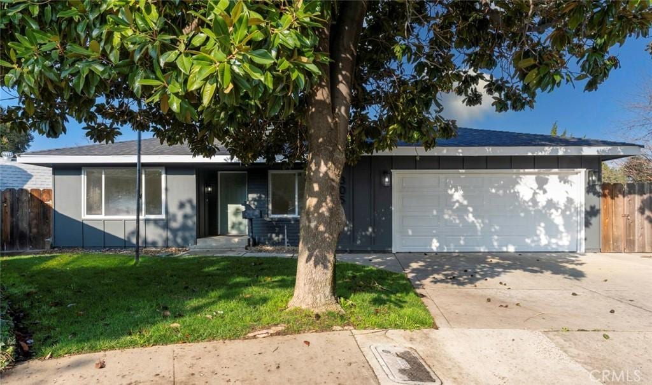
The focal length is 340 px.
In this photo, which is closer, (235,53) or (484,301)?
(235,53)

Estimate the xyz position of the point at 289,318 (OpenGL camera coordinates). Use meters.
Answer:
(-0.41, -1.40, -3.74)

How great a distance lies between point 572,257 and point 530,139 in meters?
3.17

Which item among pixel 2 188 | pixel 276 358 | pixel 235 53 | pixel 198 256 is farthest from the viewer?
pixel 2 188

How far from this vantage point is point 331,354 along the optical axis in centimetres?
303

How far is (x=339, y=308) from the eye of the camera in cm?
397

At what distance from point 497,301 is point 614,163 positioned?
38.4ft

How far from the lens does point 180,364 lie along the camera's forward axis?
2846mm

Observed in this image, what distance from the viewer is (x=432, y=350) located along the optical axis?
316 centimetres

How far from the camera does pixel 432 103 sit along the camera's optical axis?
5.11 meters

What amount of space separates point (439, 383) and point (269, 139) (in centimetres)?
503

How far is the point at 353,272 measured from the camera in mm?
6082

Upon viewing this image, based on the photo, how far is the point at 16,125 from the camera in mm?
4688

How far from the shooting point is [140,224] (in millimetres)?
9188

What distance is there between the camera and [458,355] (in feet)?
10.1

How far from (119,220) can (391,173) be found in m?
7.45

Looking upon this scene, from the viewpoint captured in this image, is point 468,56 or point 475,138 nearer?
point 468,56

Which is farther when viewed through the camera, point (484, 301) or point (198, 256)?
point (198, 256)

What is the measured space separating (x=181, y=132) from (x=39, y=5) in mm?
3319

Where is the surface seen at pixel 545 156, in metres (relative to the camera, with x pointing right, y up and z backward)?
(5.49, 0.90, -8.41)

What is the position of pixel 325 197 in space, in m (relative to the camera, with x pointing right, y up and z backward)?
(0.00, -0.06, -3.92)

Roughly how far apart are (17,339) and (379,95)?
5386 millimetres

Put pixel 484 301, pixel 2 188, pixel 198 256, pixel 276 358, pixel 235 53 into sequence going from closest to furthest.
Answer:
pixel 235 53, pixel 276 358, pixel 484 301, pixel 198 256, pixel 2 188
